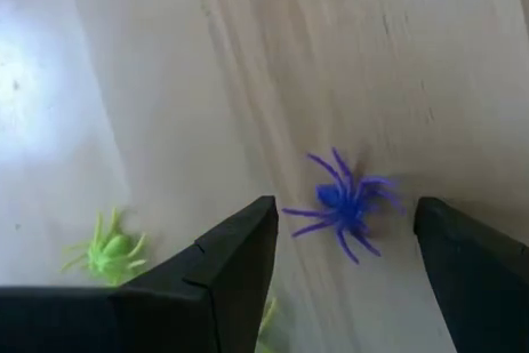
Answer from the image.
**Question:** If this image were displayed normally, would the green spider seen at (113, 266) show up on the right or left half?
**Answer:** left

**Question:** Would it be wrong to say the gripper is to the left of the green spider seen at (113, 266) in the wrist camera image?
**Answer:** yes

